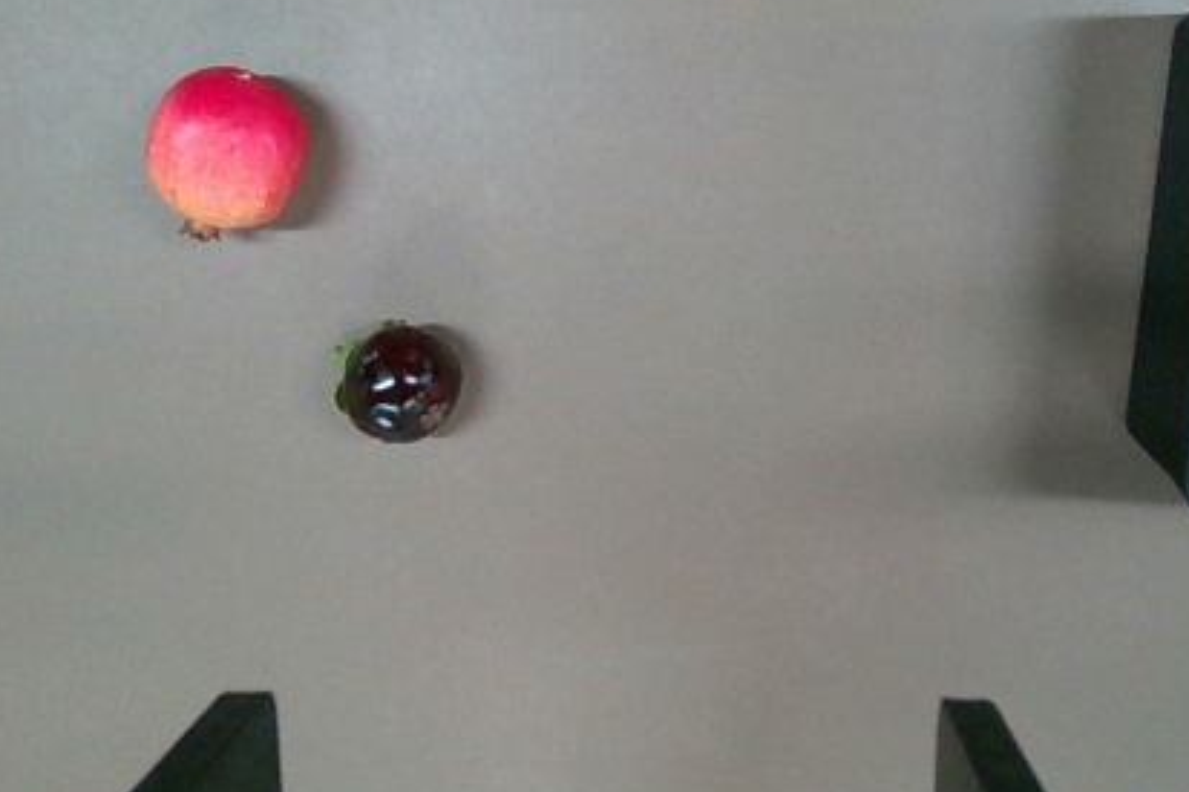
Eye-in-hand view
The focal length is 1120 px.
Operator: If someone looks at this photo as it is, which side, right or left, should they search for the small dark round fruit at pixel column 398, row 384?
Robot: Left
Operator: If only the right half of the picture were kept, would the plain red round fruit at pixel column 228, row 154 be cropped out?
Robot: Yes
